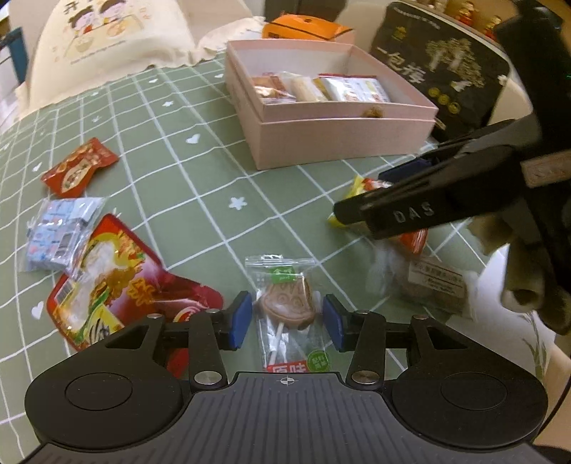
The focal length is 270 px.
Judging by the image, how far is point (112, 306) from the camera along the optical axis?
0.137m

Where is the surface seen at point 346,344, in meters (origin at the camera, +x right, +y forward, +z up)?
(0.023, 0.096, -0.042)

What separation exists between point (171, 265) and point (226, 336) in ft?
0.344

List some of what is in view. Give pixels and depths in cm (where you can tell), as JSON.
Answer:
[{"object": "small red packet", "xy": [80, 168], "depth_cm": 20.2}, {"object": "blue-white pack", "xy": [57, 232], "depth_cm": 16.0}, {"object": "large red snack bag", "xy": [118, 286], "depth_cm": 14.5}, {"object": "clear-wrapped brown lollipop", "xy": [287, 303]}, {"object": "clear-wrapped biscuit", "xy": [432, 282]}]

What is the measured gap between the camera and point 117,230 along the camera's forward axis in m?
0.172

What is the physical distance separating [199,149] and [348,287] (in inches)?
7.40

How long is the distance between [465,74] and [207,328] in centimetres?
39.5

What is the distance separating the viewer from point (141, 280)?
0.149 m

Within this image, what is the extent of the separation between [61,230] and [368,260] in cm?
25.0

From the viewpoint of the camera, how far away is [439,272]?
19.4cm

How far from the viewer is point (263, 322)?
150 mm

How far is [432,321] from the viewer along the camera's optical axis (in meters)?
0.084

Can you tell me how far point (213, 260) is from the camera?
18.3cm

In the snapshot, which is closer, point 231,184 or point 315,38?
point 231,184

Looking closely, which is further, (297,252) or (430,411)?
(297,252)

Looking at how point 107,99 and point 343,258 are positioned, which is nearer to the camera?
point 343,258

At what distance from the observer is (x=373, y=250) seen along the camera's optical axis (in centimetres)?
20.2

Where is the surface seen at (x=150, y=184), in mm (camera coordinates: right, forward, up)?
(-122, 215, 46)
